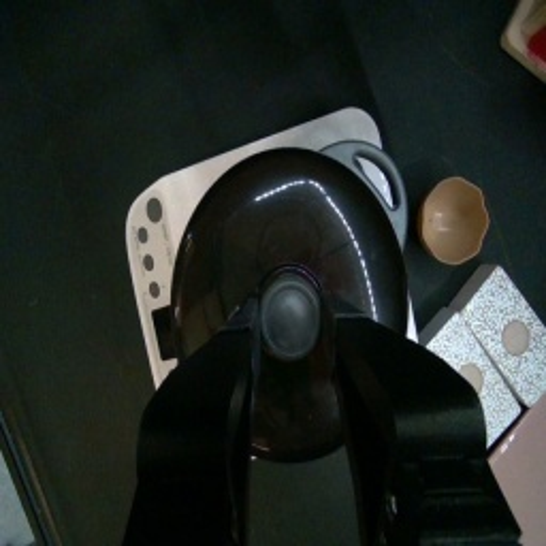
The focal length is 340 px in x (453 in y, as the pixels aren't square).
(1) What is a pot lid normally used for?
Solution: It is used to cover a pot and keep heat and steam in while cooking.
(2) Depth estimate for the small brown bowl seen at (455, 214), please.
Solution: 23.9 centimetres
(3) What's the length of the vector from the white hob seen at (154, 257) to the surface at (152, 365)?
Solution: 5.9 centimetres
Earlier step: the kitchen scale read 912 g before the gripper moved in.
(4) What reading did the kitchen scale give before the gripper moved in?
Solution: The scale read 912 g.
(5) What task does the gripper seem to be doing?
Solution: Grasping a lid by its knob
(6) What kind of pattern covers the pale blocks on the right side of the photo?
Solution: They have a speckled, mottled pattern with a plain round spot on each.
(7) Find the distance between the white hob seen at (154, 257) and the camera.
Solution: 23.6 centimetres
